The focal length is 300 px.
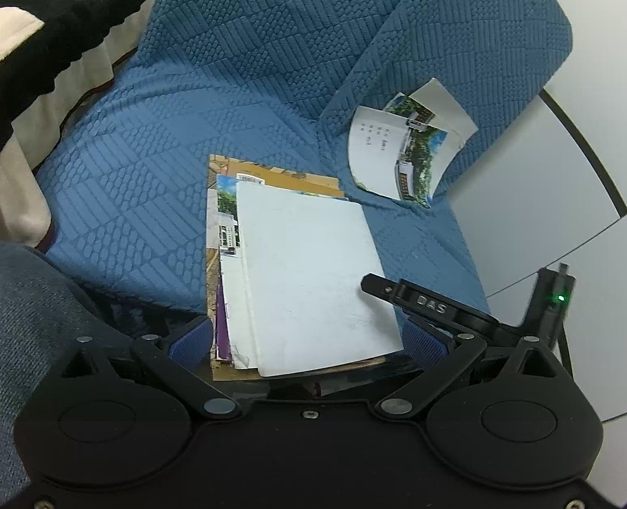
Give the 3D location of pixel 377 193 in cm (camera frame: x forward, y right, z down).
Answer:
(52.2, 11.4, -10.8)

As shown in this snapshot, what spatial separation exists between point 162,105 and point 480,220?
0.736 m

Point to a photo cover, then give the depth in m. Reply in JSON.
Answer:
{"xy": [408, 153], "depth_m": 0.559}

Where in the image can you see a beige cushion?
[20,201]

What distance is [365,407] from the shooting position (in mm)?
62

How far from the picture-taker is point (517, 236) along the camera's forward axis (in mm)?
590

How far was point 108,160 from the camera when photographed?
292mm

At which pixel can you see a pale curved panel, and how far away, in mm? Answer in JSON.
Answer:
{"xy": [554, 193], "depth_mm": 505}

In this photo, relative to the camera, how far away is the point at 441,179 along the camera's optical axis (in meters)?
0.633

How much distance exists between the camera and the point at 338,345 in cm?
28.8

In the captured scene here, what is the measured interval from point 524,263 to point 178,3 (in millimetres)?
852

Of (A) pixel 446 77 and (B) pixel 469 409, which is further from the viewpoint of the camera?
(A) pixel 446 77

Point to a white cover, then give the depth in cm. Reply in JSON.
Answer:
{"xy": [307, 282], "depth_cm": 29.9}

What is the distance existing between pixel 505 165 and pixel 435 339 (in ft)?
2.355

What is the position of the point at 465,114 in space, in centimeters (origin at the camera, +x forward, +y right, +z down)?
(50.2, 30.5, -27.5)

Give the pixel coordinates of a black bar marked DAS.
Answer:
(429, 304)

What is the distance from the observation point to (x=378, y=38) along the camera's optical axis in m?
0.385

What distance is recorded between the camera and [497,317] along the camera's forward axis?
2.001 feet

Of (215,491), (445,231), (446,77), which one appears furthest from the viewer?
(445,231)

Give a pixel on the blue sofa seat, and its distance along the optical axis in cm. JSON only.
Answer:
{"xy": [149, 161], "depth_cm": 32.1}

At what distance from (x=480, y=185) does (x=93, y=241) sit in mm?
809

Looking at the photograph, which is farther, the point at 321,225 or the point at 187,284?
the point at 321,225

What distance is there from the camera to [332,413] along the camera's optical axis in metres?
0.061
